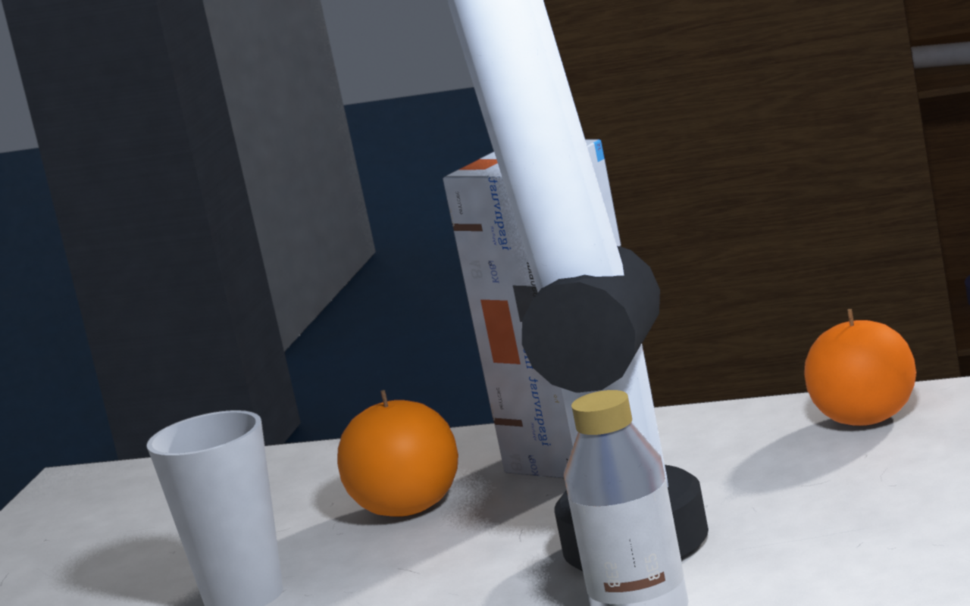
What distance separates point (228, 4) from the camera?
4.40 m
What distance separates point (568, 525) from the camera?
1.43 m
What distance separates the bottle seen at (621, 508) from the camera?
1.34 m
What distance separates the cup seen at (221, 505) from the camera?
1.46 m
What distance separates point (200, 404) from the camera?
3.92 m
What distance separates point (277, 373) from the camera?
4.01 m
